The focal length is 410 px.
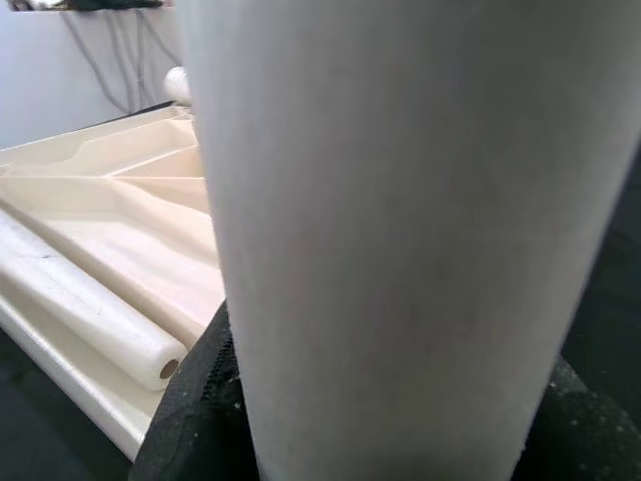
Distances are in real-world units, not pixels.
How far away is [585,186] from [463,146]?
0.016 meters

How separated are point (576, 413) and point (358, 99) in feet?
0.185

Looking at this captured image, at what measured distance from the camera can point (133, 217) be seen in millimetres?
265

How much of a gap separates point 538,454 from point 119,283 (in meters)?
0.198

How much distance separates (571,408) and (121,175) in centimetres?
30.5

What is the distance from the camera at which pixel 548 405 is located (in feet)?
0.203

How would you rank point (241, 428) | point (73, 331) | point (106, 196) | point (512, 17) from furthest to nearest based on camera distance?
point (106, 196)
point (73, 331)
point (241, 428)
point (512, 17)

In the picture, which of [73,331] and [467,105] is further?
[73,331]

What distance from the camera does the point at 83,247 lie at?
8.92 inches

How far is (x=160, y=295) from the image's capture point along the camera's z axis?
19.7 centimetres

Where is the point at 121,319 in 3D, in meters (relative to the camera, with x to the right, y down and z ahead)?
(-0.081, 0.033, 0.165)

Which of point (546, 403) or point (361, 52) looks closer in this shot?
point (361, 52)

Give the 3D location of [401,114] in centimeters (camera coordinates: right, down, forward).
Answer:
(0.8, -1.2, 3.9)

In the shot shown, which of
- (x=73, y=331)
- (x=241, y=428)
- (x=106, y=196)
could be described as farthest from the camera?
(x=106, y=196)

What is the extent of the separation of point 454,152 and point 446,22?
0.038 feet

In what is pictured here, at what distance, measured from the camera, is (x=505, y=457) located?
0.061 metres

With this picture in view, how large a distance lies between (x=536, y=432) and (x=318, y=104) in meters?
0.057

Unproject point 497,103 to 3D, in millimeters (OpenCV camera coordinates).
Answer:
(17, -13, 38)

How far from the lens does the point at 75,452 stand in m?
0.155

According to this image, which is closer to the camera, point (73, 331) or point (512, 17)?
point (512, 17)

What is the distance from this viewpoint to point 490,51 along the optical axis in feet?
0.120

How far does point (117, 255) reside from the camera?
0.739 feet

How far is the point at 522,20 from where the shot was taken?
0.115 ft
